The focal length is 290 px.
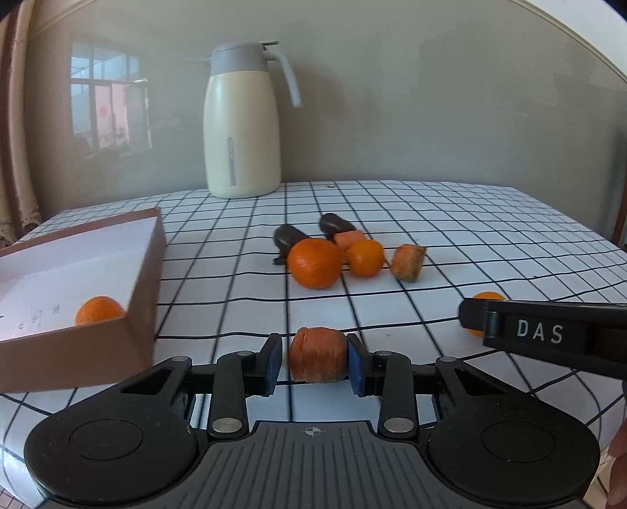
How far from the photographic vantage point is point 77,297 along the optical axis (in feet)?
0.693

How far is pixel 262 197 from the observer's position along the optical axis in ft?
1.549

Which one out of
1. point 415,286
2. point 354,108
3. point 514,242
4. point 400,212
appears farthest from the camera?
point 354,108

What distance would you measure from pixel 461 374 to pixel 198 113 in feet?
1.969

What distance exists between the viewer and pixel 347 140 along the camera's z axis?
0.545 meters

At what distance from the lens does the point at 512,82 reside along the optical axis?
19.04 inches

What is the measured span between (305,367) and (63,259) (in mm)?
335

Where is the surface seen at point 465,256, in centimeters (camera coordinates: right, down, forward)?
(16.1, -1.5, 28.3)

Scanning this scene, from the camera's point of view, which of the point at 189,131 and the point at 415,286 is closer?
the point at 415,286

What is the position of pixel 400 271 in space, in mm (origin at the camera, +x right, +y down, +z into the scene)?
(69, 1, 228)

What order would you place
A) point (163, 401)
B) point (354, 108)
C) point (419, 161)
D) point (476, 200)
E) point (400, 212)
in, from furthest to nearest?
point (419, 161) > point (354, 108) > point (476, 200) > point (400, 212) > point (163, 401)

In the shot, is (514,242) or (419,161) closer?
(514,242)

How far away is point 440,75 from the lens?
0.485 m

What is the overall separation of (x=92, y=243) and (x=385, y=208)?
392mm

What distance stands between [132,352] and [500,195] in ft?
2.190

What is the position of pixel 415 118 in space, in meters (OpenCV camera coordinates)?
(0.213, -0.320, 0.531)

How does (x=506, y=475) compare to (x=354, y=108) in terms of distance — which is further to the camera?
(x=354, y=108)

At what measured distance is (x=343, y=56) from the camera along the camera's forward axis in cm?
46.3

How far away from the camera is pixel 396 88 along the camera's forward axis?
499 mm

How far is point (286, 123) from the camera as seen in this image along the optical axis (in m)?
0.519

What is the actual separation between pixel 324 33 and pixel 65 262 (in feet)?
1.915

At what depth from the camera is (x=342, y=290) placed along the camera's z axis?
232 millimetres

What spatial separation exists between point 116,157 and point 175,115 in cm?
16.8
